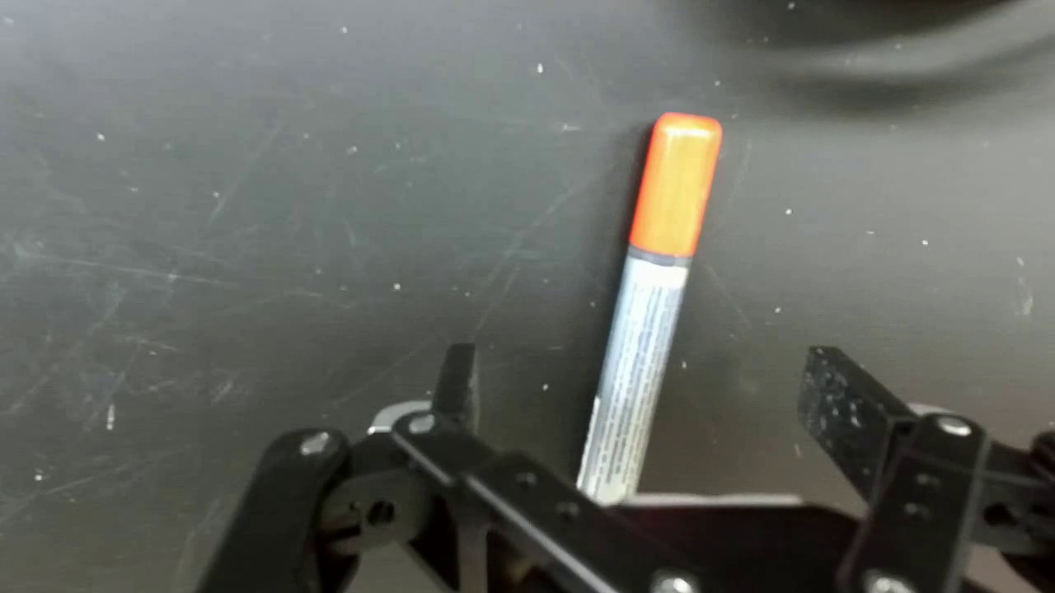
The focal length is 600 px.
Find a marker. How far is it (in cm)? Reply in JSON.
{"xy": [686, 134], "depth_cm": 15.7}
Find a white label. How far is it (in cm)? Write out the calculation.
Location: (654, 282)
Edge pixels: (601, 376), (659, 389)
Span in pixels = √((659 − 601)² + (389 − 376)²) = 59 px
Physical span ≈ 1.8 cm
Distance from the camera = focal length × physical span ÷ span in pixels = 600 × 1.8 ÷ 59 = 18.3 cm
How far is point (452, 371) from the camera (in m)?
0.140
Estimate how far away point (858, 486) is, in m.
0.135
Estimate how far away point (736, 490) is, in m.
0.216
